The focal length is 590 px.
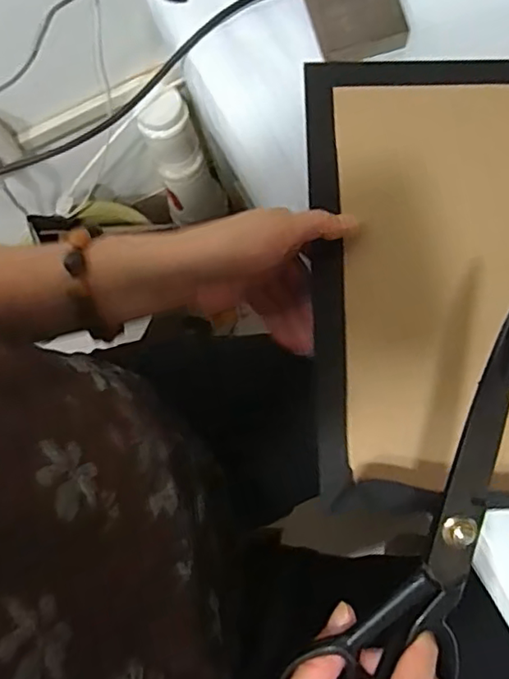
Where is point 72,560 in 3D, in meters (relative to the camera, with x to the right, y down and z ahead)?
(-0.073, 0.089, 0.243)

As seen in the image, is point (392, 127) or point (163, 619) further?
point (392, 127)

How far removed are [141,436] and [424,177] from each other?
275 mm

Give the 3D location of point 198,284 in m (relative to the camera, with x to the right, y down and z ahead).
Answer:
(-0.036, -0.037, 0.387)

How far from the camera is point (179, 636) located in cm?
27.9

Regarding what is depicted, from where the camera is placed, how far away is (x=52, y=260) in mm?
394

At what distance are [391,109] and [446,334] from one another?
0.180 metres

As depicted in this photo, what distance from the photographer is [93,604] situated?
243 millimetres

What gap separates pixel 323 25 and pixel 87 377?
34.5 centimetres

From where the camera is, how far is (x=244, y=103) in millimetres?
510

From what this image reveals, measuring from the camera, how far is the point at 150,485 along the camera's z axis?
0.295m

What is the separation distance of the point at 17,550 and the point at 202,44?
0.437 m

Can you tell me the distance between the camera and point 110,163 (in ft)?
3.325

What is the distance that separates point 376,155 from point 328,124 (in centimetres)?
4.5

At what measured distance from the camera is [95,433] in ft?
0.914

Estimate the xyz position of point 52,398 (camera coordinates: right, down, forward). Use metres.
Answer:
(-0.091, 0.026, 0.273)

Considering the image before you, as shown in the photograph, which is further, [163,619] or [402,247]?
[402,247]

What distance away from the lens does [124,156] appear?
1.010 meters

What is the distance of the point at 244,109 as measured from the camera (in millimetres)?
511

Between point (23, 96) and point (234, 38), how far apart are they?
1.479 ft
